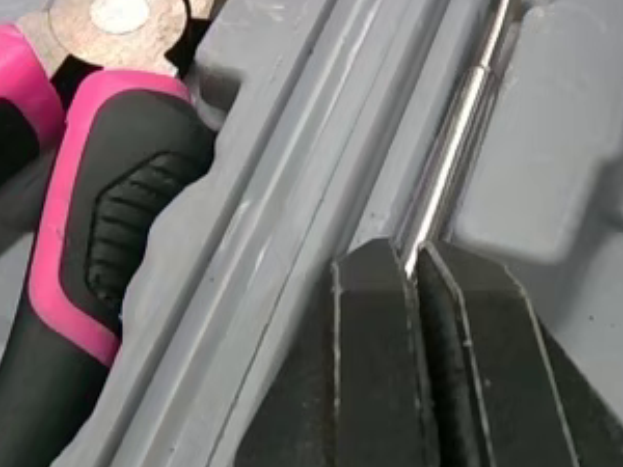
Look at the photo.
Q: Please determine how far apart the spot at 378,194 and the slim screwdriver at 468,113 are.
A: 2.0 cm
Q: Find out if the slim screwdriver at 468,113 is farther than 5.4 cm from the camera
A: yes
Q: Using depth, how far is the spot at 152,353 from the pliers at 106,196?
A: 2.5 cm
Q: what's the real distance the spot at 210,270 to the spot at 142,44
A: 4.3 cm
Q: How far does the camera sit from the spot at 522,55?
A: 12.0 cm
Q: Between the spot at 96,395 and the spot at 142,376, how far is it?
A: 0.9 cm
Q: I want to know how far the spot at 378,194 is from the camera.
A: 11.0 cm
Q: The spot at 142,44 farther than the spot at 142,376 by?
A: 3.3 cm
